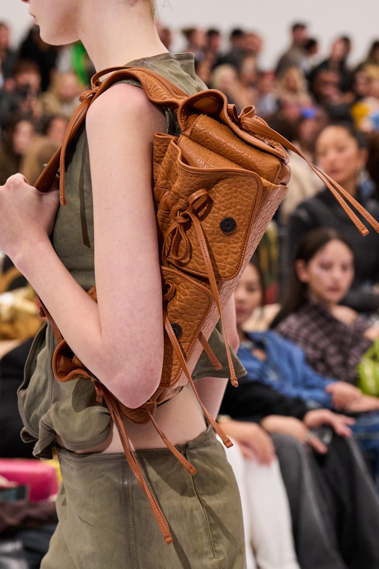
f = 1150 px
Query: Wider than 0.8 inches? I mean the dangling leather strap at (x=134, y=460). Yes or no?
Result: No.
